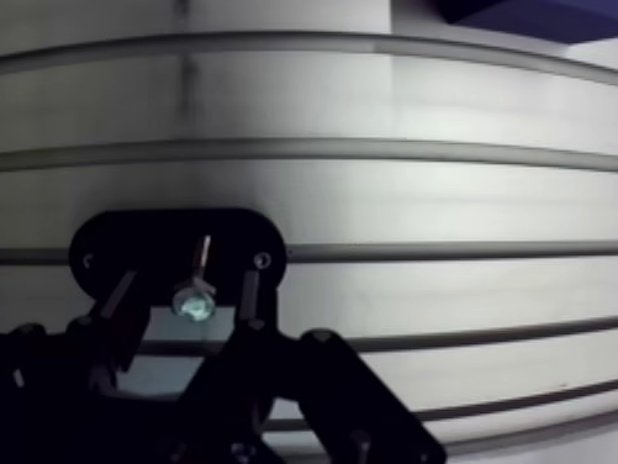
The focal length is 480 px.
* **depth to the spot at (310, 126) (centimeters):** 21.2
* **depth of the spot at (63, 36) (centimeters):** 18.9
* **estimated depth of the spot at (608, 316) (centimeters):** 25.4
